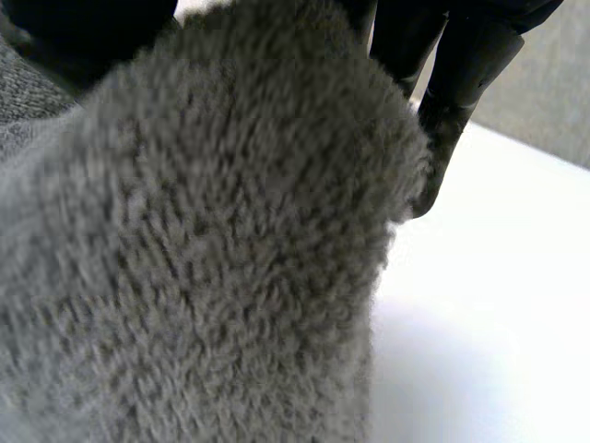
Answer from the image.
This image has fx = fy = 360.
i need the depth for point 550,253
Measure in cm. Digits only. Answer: 41.8
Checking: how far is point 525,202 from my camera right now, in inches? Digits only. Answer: 19.4
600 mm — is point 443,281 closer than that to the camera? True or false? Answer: True.
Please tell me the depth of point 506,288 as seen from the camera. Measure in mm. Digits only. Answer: 391
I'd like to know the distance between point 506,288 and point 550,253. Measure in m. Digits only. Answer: 0.082
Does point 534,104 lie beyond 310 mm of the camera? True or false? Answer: True.
